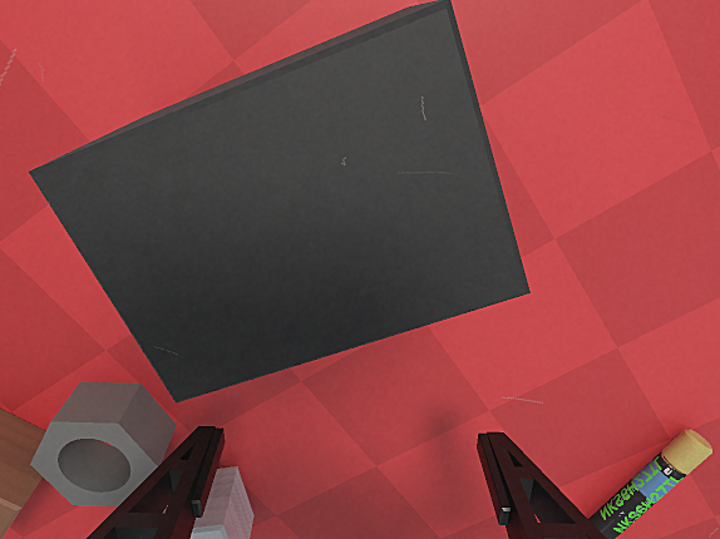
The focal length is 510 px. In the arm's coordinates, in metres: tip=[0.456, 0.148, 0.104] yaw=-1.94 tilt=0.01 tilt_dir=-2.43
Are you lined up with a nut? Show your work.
Nut: at (97, 460)
Spot straight below the gripper: (349, 331)
Gap right in the image ≈ -0.094 m
Gap up in the image ≈ -0.051 m
Image right, in the arm's axes = (cos(yaw), sin(yaw)) = (cos(-1.94), sin(-1.94)) = (-0.361, -0.933)
Image up, in the arm's axes = (-sin(yaw), cos(yaw)) = (0.933, -0.361)
Move = gap right × image right + gap up × image up = -0.094 × (-0.361, -0.933) + (-0.051) × (0.933, -0.361) = (-0.014, 0.106) m
Target = tip + move = (0.456, 0.148) + (-0.014, 0.106) = (0.442, 0.254) m
Length of the move = √((-0.014)² + 0.106²) = 0.107 m
Lined up (within 0.02 m)? 0.107 ≥ 0.02, so no
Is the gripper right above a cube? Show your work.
Cube: at (225, 509)
Spot straight below the gripper: (349, 331)
Gap right in the image ≈ -0.044 m
Gap up in the image ≈ -0.061 m
Image right, in the arm's axes = (cos(yaw), sin(yaw)) = (cos(-1.94), sin(-1.94)) = (-0.361, -0.933)
Image up, in the arm's axes = (-sin(yaw), cos(yaw)) = (0.933, -0.361)
Move = gap right × image right + gap up × image up = -0.044 × (-0.361, -0.933) + (-0.061) × (0.933, -0.361) = (-0.041, 0.063) m
Target = tip + move = (0.456, 0.148) + (-0.041, 0.063) = (0.415, 0.211) m
Length of the move = √((-0.041)² + 0.063²) = 0.075 m
Lined up (within 0.02 m)? 0.075 ≥ 0.02, so no
